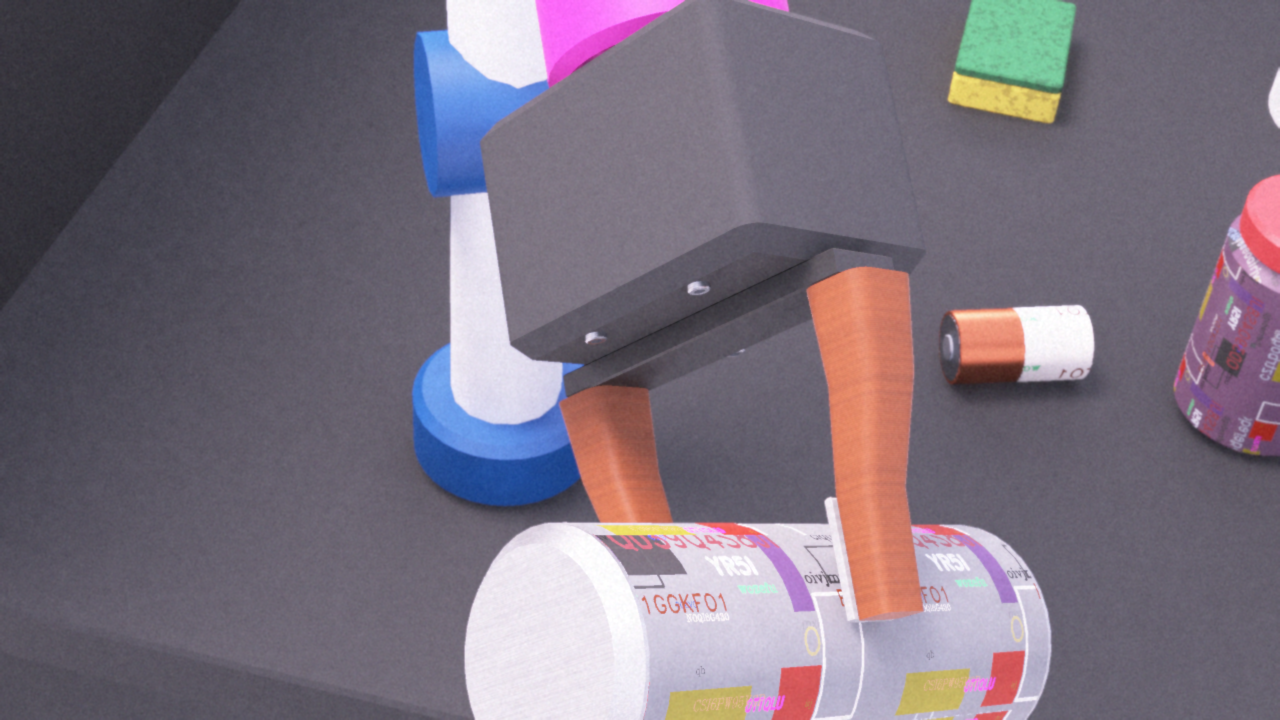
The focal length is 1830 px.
> The spot at (159, 719) is how far from the camera (cm)?
Roughly 113.2 cm from the viewpoint.
> What's the camera's distance to the sponge at pixel (1014, 57) (cm)?
Roughly 98.4 cm from the viewpoint.
> Tell me which of the can at pixel (747, 628) and the battery at pixel (1015, 345) sits nearer to the lens.
The can is closer.
